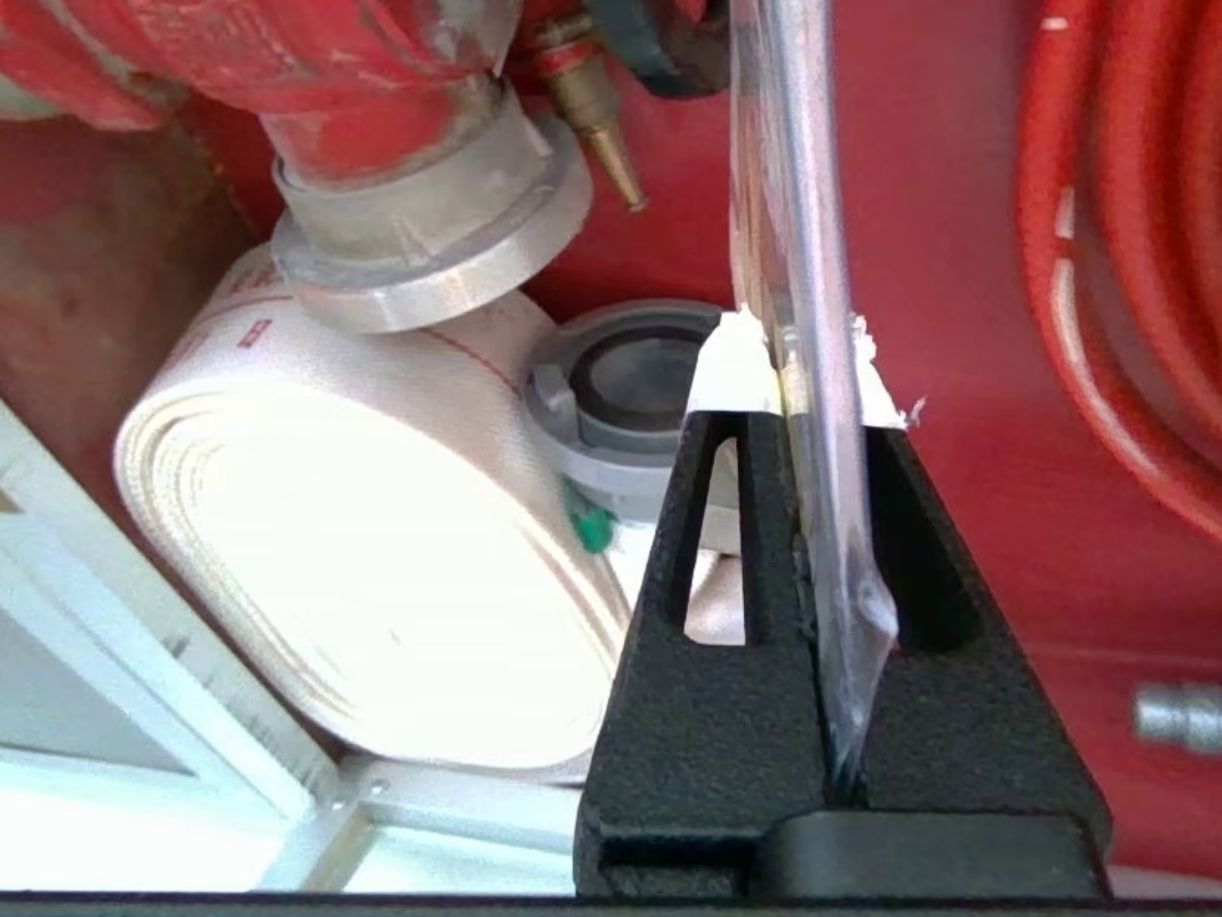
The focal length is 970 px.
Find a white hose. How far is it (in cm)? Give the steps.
Location: (340, 490)
Edge pixels: (117, 466), (577, 546)
Size in pixels = sqrt((577 - 117)**2 + (546 - 466)**2) = 467 px
True size ~ 18.1 cm
Distance from the camera = focal length * true size / size in pixels = 970 * 18.1 / 467 = 37.6 cm
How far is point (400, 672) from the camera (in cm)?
45.2
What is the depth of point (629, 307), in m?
0.406
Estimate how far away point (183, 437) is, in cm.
35.6
